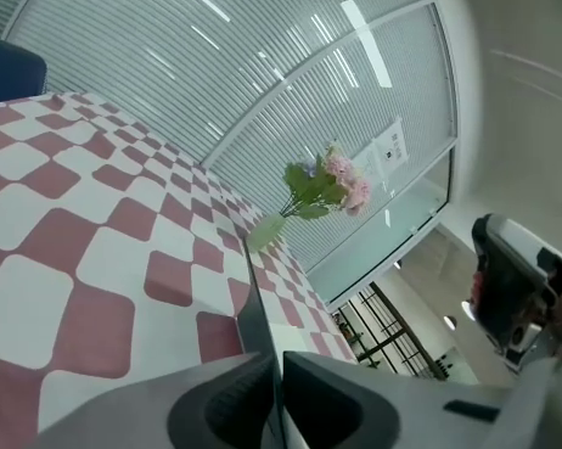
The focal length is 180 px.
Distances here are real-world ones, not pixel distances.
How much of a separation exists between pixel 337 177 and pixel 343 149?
710mm

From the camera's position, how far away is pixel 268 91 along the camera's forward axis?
68.2cm

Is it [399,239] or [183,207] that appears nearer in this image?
[183,207]

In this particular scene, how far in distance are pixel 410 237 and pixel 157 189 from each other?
92.06 inches

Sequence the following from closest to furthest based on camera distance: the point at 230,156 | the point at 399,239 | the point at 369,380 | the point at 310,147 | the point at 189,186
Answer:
the point at 369,380 → the point at 189,186 → the point at 230,156 → the point at 310,147 → the point at 399,239

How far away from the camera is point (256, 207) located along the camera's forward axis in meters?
0.97

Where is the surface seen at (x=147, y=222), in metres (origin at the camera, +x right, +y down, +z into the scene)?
(-0.209, -0.011, 0.251)

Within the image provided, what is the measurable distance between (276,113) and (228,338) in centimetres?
83.1

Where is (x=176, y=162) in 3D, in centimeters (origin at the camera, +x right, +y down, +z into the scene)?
(-34.3, -22.0, 56.5)

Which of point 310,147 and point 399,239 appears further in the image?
point 399,239

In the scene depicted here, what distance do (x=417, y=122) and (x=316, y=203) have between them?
119.2 centimetres

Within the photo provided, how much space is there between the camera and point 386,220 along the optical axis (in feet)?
5.11

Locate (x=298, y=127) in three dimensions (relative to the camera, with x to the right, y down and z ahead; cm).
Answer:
(8.1, -44.8, 81.5)

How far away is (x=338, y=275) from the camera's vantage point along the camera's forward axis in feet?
6.16

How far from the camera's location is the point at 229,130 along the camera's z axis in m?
0.72

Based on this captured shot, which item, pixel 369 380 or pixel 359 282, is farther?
pixel 359 282

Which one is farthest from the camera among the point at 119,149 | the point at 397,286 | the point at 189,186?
the point at 397,286

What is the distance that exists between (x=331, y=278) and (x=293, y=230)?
1018 mm

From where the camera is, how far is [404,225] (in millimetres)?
1756

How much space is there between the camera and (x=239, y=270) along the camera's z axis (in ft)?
1.18

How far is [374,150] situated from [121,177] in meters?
1.17

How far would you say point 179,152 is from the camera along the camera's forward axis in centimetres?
66.6

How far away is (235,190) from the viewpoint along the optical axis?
87.0 cm
